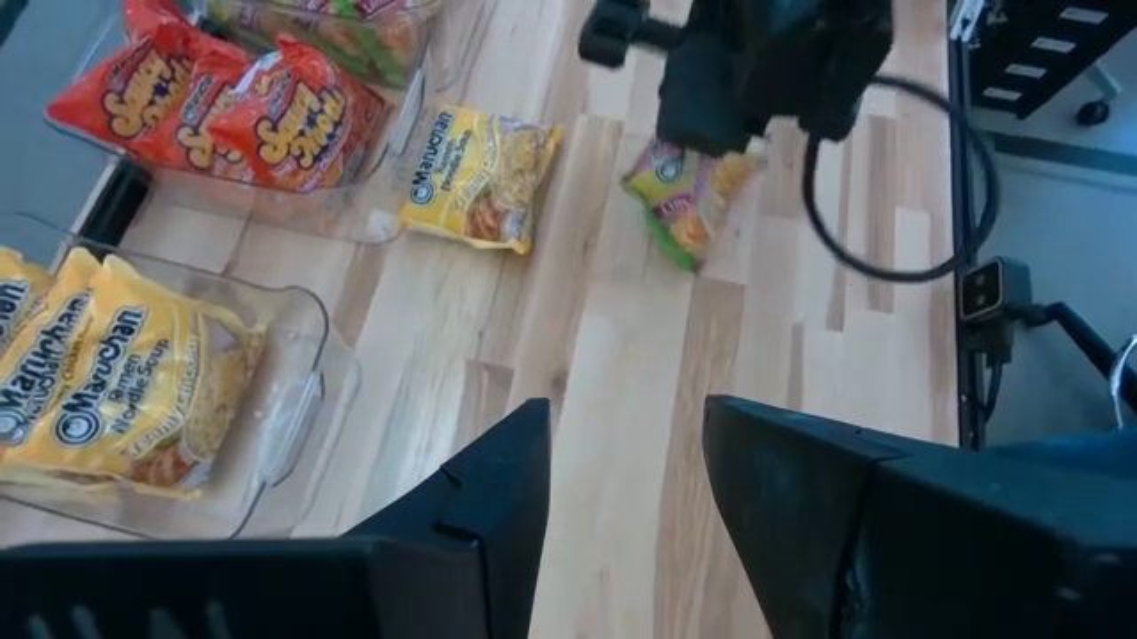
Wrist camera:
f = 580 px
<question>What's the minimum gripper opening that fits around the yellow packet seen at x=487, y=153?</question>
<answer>10.2 cm</answer>
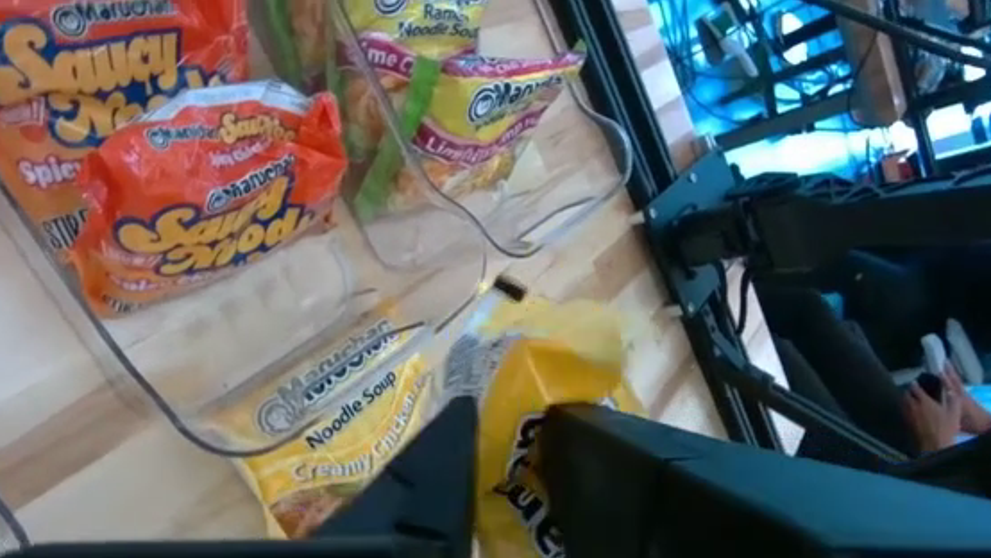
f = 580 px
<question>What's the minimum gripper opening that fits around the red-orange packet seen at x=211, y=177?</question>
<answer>7.7 cm</answer>
